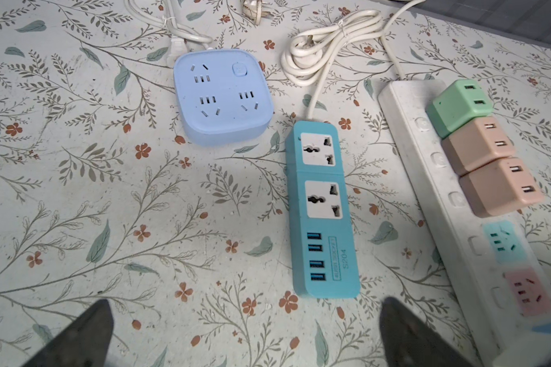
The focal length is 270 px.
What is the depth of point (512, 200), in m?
0.233
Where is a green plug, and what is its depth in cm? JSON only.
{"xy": [462, 102], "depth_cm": 26.9}
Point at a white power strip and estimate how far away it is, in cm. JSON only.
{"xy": [507, 302], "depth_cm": 23.6}
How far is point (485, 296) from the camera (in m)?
0.237
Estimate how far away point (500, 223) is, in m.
0.268
